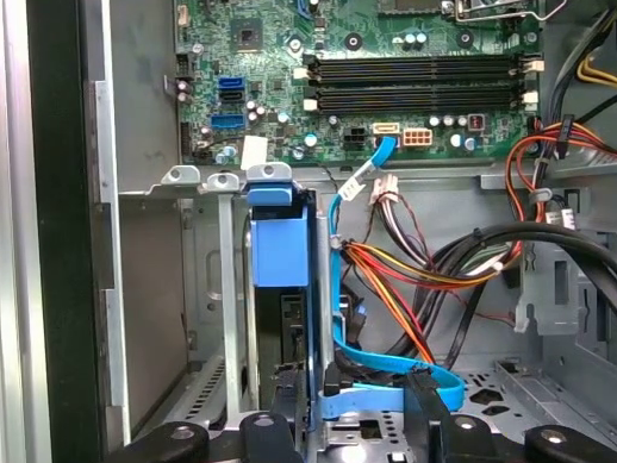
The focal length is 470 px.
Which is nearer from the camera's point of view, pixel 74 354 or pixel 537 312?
pixel 74 354

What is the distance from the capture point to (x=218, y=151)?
1.051 ft

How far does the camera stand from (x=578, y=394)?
28.4 centimetres

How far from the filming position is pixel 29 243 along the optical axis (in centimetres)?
35.1

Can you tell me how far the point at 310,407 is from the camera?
19.2cm

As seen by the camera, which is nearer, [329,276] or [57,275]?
[57,275]

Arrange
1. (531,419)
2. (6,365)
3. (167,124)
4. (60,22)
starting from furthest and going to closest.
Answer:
(6,365) > (167,124) > (531,419) > (60,22)

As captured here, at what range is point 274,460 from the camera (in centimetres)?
9.2

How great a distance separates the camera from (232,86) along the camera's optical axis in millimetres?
313

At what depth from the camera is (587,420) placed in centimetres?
25.7

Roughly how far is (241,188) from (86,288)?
0.07 metres

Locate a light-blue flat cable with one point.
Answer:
(394, 394)

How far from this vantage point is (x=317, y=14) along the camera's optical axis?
313mm

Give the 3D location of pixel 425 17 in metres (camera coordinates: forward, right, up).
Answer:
(0.310, 0.079, 0.144)

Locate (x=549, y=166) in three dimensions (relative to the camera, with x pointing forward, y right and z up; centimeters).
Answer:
(29.9, 15.6, 4.2)

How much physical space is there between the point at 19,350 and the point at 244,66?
26.7 centimetres

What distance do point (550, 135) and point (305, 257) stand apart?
194 mm

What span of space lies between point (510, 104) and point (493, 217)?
78 mm
